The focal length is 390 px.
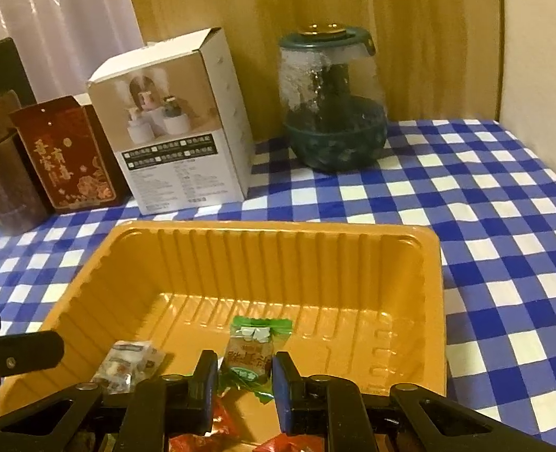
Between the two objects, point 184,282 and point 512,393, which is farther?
point 184,282

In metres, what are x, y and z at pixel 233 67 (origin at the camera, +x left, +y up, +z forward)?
(0.054, 0.206, 0.477)

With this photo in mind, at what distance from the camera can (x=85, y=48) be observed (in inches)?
47.88

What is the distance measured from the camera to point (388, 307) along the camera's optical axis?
0.293 metres

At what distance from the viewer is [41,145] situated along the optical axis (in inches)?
17.28

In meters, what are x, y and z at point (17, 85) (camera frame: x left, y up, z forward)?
(0.610, 0.360, 0.747)

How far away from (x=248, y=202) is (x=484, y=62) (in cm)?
41.9

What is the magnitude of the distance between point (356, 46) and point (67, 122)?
348 millimetres

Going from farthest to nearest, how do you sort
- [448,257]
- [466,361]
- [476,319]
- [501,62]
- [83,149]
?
[501,62], [83,149], [448,257], [476,319], [466,361]

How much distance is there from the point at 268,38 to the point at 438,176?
0.277m

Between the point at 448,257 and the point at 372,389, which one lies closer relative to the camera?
the point at 372,389

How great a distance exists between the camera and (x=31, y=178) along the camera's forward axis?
47.7 centimetres

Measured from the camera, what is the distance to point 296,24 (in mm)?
469

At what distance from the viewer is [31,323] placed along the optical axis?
1.125 feet

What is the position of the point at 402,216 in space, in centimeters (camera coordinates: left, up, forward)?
(-12.8, 1.2, 39.1)

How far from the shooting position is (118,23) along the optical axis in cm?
120.2

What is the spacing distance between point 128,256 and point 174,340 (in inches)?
3.46

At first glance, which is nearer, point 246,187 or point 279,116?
point 246,187

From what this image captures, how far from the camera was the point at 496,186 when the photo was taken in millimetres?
412

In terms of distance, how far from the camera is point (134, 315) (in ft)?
1.067

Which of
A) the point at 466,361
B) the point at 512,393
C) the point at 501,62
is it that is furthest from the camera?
the point at 501,62

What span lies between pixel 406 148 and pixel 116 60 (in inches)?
14.96

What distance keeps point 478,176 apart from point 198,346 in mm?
370
